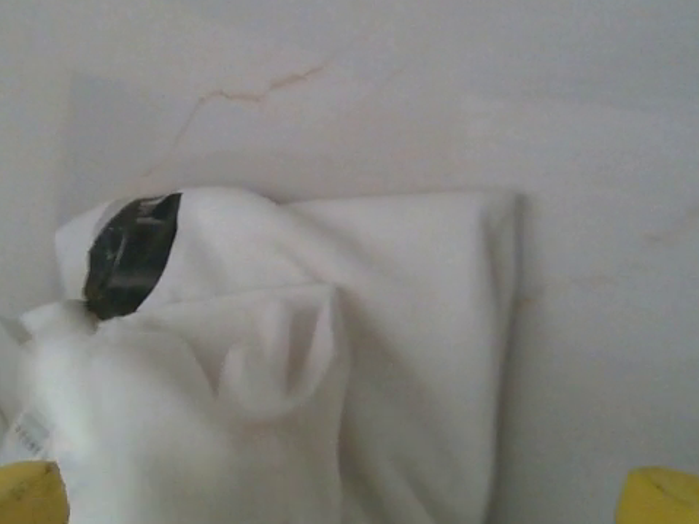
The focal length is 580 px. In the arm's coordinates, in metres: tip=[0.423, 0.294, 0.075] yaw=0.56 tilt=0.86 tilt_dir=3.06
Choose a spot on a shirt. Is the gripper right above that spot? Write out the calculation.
Shirt: at (350, 421)
Where the gripper would land: (519, 425)
Offset right in the picture ≈ -0.039 m
Offset up in the picture ≈ -0.002 m
Picture right, in the arm's axes = (cos(yaw), sin(yaw)) = (cos(0.56), sin(0.56)) = (0.847, 0.531)
Picture up, in the arm's axes = (-sin(yaw), cos(yaw)) = (-0.531, 0.847)
Move = offset right × picture right + offset up × picture up = -0.039 × (0.847, 0.531) + (-0.002) × (-0.531, 0.847) = (-0.032, -0.022) m
Goal = tip + move = (0.423, 0.294) + (-0.032, -0.022) = (0.391, 0.272) m
Length of the move = √((-0.032)² + (-0.022)²) = 0.039 m
Lined up (within 0.02 m)? 0.039 ≥ 0.02, so no
